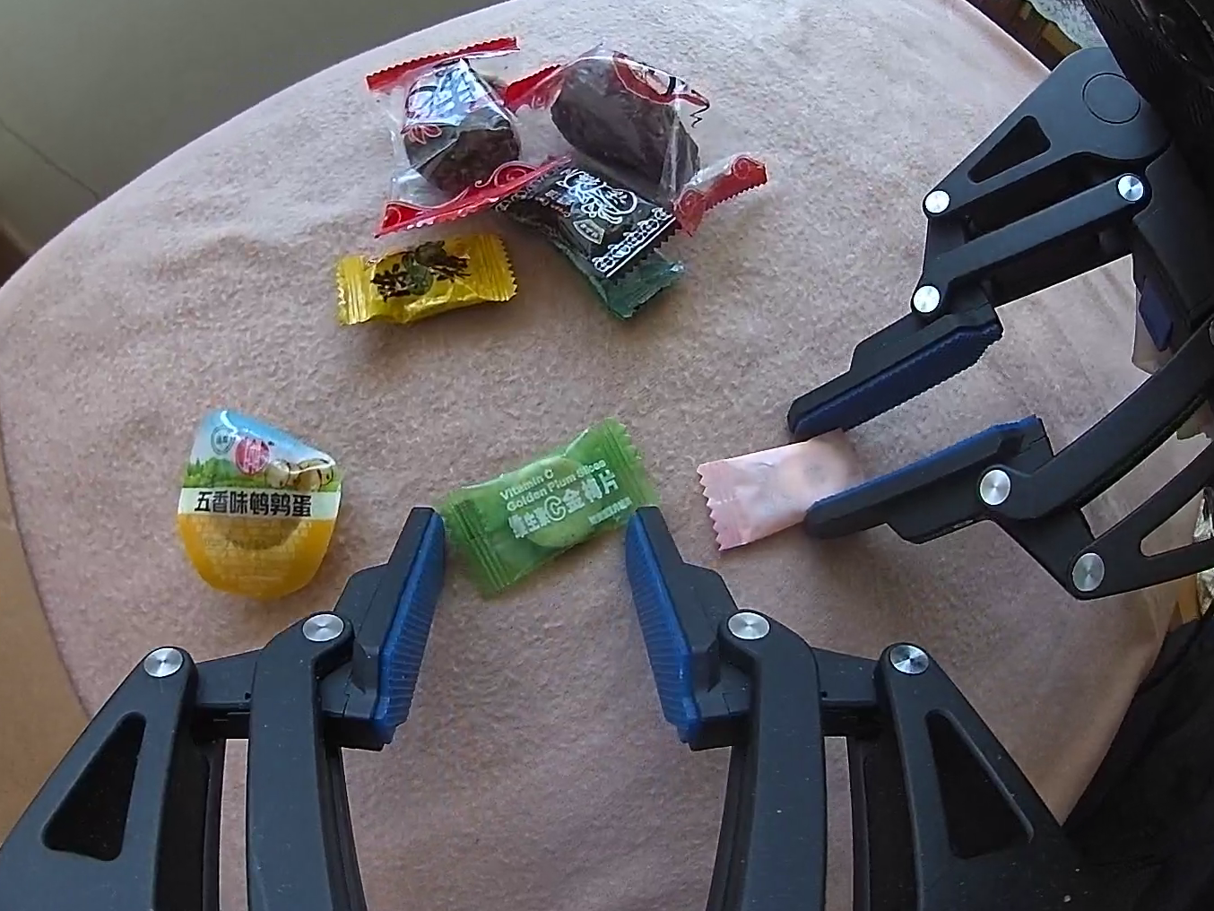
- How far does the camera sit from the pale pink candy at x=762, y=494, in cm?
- The camera is 12.4 cm from the pale pink candy at x=762, y=494.
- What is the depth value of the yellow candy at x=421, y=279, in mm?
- Its depth is about 147 mm.
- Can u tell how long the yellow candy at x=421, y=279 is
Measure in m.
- Estimated 0.049 m.
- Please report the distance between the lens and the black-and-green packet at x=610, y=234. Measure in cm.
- The black-and-green packet at x=610, y=234 sits about 14.1 cm away.
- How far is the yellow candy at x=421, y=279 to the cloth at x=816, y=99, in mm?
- They're about 169 mm apart.
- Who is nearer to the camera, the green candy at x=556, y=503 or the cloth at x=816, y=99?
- I'd say the green candy.
